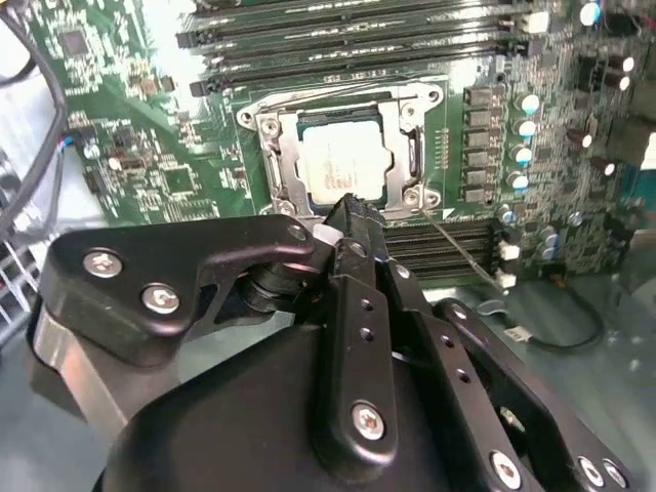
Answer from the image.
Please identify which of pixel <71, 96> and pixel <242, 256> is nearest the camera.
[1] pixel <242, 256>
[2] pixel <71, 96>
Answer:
1
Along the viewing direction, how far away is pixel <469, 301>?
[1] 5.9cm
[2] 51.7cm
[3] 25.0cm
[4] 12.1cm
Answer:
3
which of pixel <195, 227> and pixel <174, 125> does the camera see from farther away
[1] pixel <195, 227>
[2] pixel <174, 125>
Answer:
2
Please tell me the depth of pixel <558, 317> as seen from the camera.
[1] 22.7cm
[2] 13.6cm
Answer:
1
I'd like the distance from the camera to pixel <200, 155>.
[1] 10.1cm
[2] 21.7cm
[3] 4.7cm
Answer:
2
